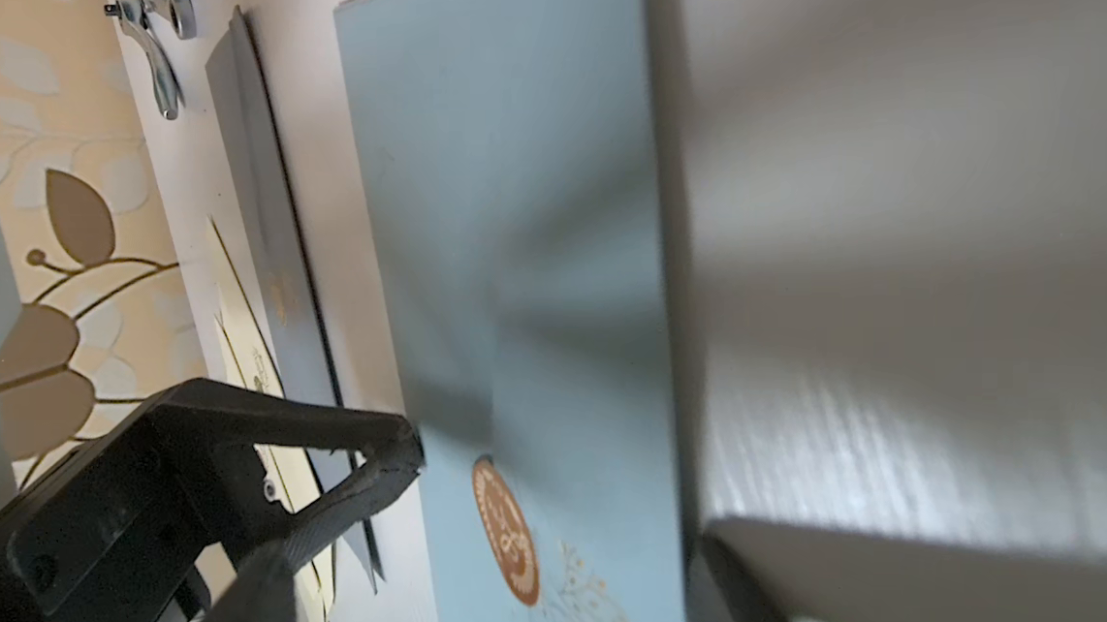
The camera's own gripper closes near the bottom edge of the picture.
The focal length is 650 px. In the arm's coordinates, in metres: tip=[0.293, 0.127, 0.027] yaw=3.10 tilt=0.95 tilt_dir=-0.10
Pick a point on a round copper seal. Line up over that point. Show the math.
Round copper seal: at (505, 530)
Spot straight below the gripper: (617, 501)
Offset right in the image ≈ -0.032 m
Offset up in the image ≈ -0.037 m
Image right, in the arm's axes = (cos(yaw), sin(yaw)) = (cos(3.10), sin(3.10)) = (-0.999, 0.042)
Image up, in the arm's axes = (-sin(yaw), cos(yaw)) = (-0.042, -0.999)
Move = offset right · image right + offset up · image up = -0.032 · (-0.999, 0.042) + (-0.037) · (-0.042, -0.999) = (0.034, 0.036) m
Target = tip + move = (0.293, 0.127) + (0.034, 0.036) = (0.327, 0.163) m
Distance to move = √(0.034² + 0.036²) = 0.050 m
Lined up to begin with (within 0.02 m)? 0.050 ≥ 0.02, so no
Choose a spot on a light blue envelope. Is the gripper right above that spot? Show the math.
Light blue envelope: at (492, 58)
Spot straight below the gripper: (617, 501)
Offset right in the image ≈ -0.033 m
Offset up in the image ≈ 0.064 m
Image right, in the arm's axes = (cos(yaw), sin(yaw)) = (cos(3.10), sin(3.10)) = (-0.999, 0.042)
Image up, in the arm's axes = (-sin(yaw), cos(yaw)) = (-0.042, -0.999)
Move = offset right · image right + offset up · image up = -0.033 · (-0.999, 0.042) + 0.064 · (-0.042, -0.999) = (0.030, -0.065) m
Target = tip + move = (0.293, 0.127) + (0.030, -0.065) = (0.323, 0.062) m
Distance to move = √(0.030² + (-0.065)²) = 0.072 m
Lined up (within 0.02 m)? 0.072 ≥ 0.02, so no
